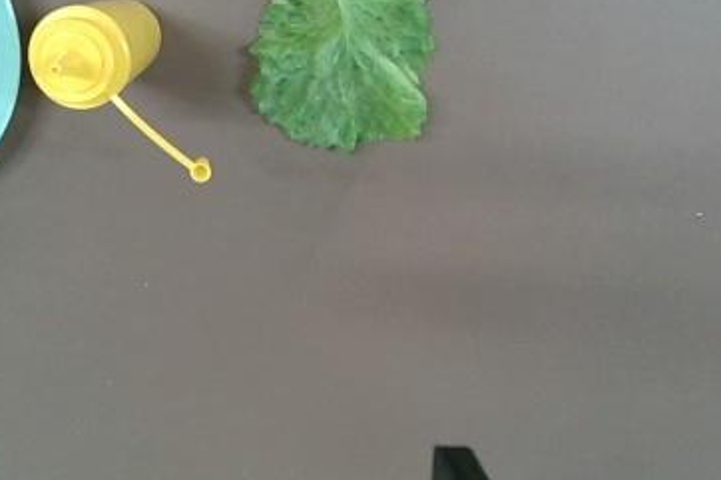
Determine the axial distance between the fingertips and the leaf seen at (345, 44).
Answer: 32.3 cm
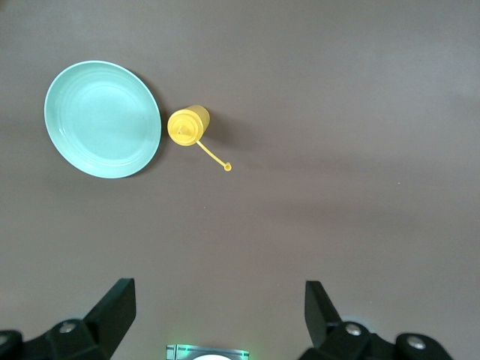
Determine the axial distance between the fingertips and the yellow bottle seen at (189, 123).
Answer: 22.5 cm
